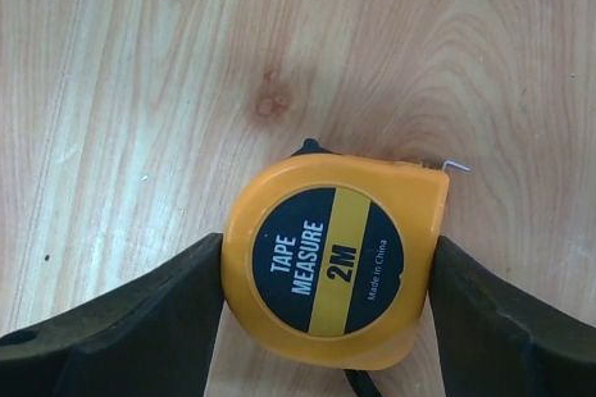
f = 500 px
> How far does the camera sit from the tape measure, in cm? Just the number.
12.9
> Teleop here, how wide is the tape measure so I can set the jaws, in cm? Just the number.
5.4
